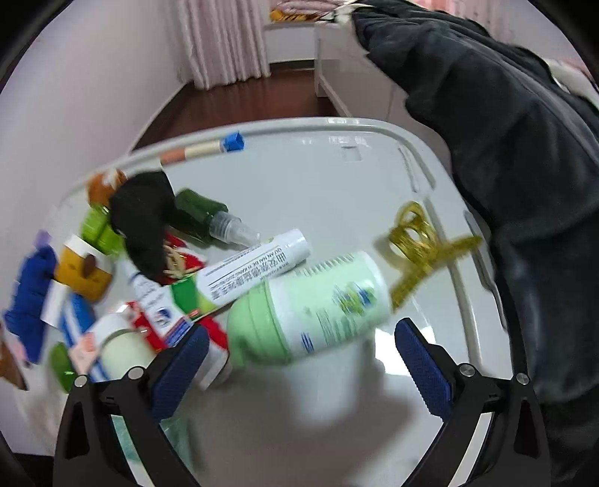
Determine whether the point at [205, 286] is positioned farther from the camera than the worktop at [374, 176]. Answer yes or no. Answer: No.
Which of the point at [388, 204] and the point at [403, 332] is at the front, depth-wise? Answer: The point at [403, 332] is closer.
Range to the point at [118, 259]? Answer: The point at [118, 259] sits about 6.9 inches away.
Could you estimate how far the point at [288, 277] is from the camera? Answer: About 4.6 inches.
Out of the point at [391, 359] and the point at [349, 109], which one is the farther away? Answer: The more distant is the point at [349, 109].
Kindly provide the distance between the point at [288, 277] and the worktop at [374, 176]. Answer: Looks like 6.0 inches.
Work out how far the point at [349, 109] is from the point at [205, 286]. Answer: It's about 30.4 inches.
